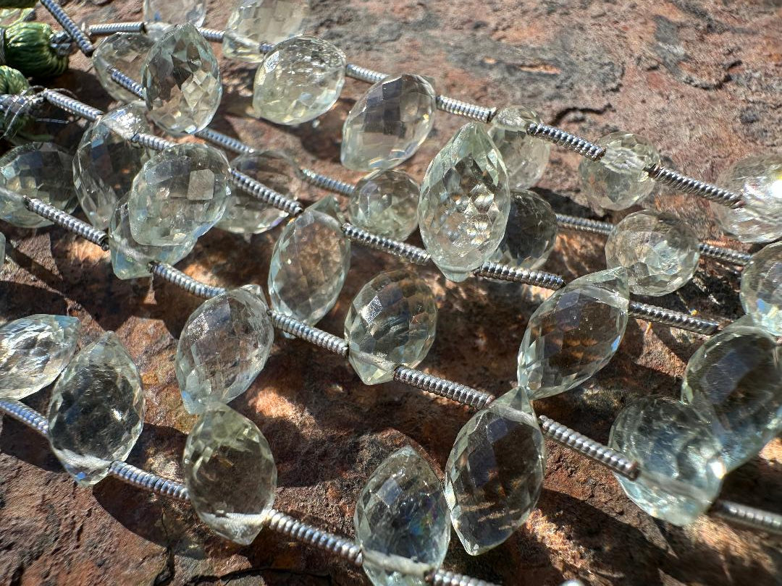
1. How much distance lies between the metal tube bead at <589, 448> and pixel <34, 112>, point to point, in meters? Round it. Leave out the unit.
0.05
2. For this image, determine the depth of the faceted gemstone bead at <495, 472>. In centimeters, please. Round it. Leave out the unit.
7
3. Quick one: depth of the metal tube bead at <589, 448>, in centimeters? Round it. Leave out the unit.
8
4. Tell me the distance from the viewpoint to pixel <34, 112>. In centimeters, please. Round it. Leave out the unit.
10
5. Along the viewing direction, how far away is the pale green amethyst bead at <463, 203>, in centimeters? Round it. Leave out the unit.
8
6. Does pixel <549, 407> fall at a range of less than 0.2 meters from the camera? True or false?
True
